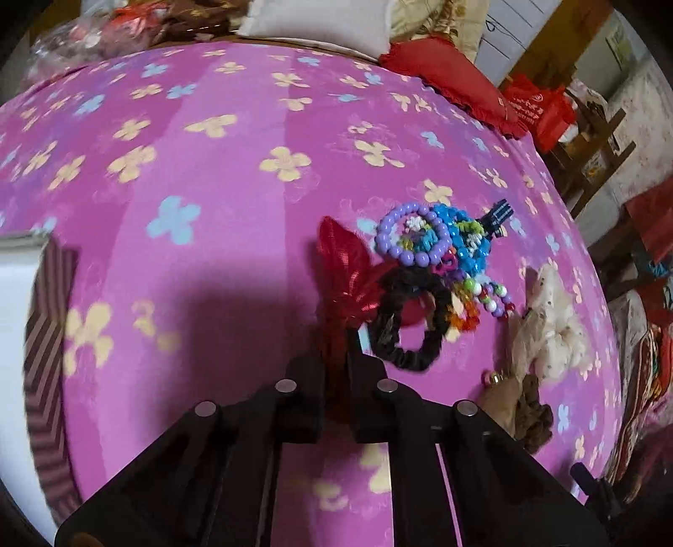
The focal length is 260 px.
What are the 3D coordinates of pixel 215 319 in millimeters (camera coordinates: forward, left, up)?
(126, 62, -23)

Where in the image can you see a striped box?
(46, 337)

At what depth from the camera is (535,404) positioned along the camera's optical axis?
0.467 feet

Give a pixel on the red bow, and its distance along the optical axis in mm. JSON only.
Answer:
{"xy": [343, 274], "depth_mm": 134}

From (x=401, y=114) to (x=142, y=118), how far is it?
12.43 inches

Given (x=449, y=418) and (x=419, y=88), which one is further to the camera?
(x=419, y=88)

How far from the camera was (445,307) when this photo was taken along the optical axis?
0.157 metres

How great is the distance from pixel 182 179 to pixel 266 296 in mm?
109

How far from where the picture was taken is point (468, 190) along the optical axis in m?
0.262

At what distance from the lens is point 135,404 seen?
92mm

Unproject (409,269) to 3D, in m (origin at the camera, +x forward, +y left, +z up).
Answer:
(0.156, -0.047, 0.004)

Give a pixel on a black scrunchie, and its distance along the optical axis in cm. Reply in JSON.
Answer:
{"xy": [410, 324], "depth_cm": 15.4}

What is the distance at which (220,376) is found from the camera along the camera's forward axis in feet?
0.377

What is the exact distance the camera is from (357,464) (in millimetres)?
114

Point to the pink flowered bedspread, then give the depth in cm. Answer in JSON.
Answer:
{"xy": [210, 168], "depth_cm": 16.6}

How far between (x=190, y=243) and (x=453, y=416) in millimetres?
156

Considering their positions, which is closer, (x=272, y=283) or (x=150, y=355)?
(x=150, y=355)

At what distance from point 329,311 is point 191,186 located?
0.423 ft

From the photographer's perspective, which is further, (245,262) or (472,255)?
(472,255)

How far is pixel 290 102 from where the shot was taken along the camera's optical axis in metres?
0.234

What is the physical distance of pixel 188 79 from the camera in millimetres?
215
